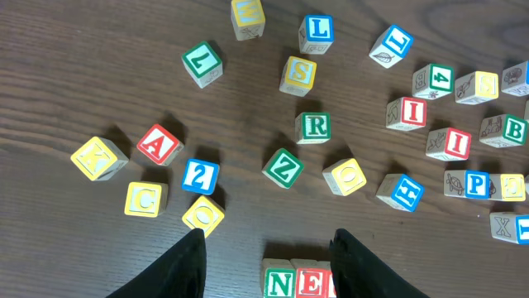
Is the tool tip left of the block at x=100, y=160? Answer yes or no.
no
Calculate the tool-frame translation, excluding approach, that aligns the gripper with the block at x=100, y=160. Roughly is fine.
0.15 m left / 0.04 m down
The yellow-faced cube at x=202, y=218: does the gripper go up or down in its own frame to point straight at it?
down
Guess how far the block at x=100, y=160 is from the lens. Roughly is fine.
0.24 m
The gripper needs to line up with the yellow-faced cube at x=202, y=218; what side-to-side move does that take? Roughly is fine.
0.06 m left
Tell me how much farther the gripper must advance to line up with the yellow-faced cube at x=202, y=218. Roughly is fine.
0.13 m
